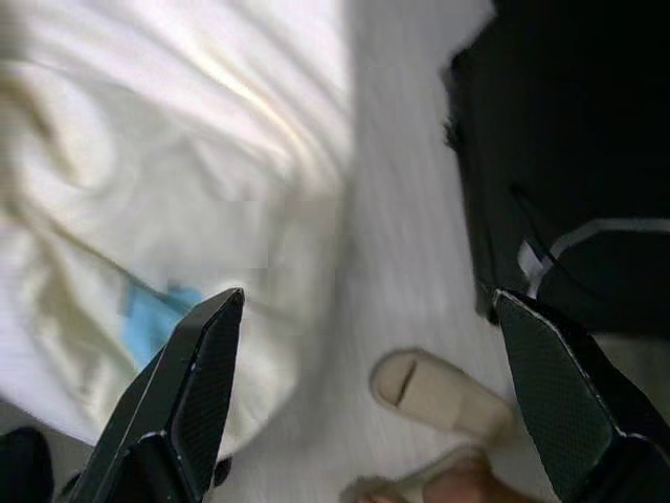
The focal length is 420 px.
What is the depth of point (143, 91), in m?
0.201
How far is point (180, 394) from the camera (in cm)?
7.2
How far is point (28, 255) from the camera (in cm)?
15.8
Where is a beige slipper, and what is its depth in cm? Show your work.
Position in the image: (417, 385)
Edges: (375, 366), (511, 425)
Apparent size = sqrt((511 - 375)**2 + (425 - 366)**2) = 148 px
True size ~ 26.0 cm
Depth = focal length * true size / apparent size = 420 * 26.0 / 148 = 73.8 cm
